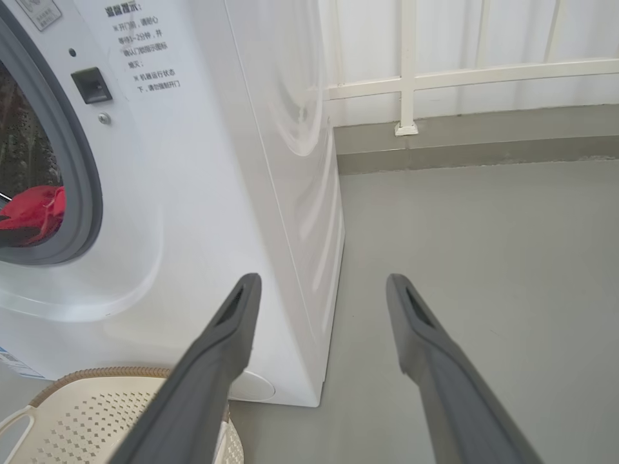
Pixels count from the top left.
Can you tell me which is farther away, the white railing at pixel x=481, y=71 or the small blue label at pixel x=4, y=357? the white railing
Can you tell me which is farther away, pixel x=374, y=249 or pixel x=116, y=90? pixel x=374, y=249
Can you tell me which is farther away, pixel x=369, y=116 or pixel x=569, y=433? pixel x=369, y=116
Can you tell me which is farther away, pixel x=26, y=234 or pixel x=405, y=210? pixel x=405, y=210
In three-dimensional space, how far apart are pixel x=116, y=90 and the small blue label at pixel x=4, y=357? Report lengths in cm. 60.6 cm
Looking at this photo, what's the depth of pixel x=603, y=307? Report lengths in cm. 52.8 cm
